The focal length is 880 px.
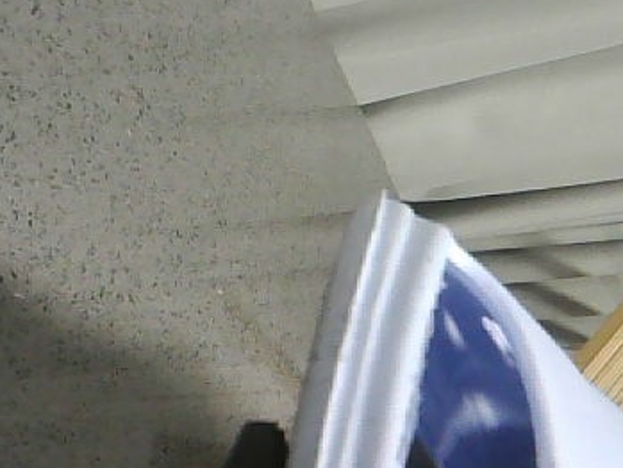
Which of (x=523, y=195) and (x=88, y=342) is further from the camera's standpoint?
(x=523, y=195)

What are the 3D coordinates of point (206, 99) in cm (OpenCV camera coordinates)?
(-5.7, -7.3, 47.6)

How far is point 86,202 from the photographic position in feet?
1.16

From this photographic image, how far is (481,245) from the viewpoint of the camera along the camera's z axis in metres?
1.11

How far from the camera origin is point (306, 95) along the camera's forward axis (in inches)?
25.64

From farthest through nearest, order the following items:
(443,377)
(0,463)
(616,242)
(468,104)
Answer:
(616,242), (468,104), (0,463), (443,377)

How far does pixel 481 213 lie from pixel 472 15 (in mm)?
337

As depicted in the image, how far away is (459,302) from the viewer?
14.6 cm

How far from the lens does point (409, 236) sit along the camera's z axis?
109 millimetres

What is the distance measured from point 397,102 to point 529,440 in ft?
2.26

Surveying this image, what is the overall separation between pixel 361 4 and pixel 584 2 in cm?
17.6

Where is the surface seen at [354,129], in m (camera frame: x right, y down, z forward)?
(0.038, -0.093, 0.780)

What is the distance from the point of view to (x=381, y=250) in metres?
0.11

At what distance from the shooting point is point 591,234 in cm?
107.9

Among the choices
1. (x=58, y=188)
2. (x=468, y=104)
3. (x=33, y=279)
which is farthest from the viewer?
(x=468, y=104)

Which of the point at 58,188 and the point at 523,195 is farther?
the point at 523,195

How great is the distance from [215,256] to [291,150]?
16.1 centimetres

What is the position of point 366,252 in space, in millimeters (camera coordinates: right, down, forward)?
(7, 2, 106)

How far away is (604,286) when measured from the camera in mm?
1196

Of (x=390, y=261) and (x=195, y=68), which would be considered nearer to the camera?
(x=390, y=261)

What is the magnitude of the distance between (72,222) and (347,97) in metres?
0.46

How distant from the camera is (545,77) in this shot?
0.78m

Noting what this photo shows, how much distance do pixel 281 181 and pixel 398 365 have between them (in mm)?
484
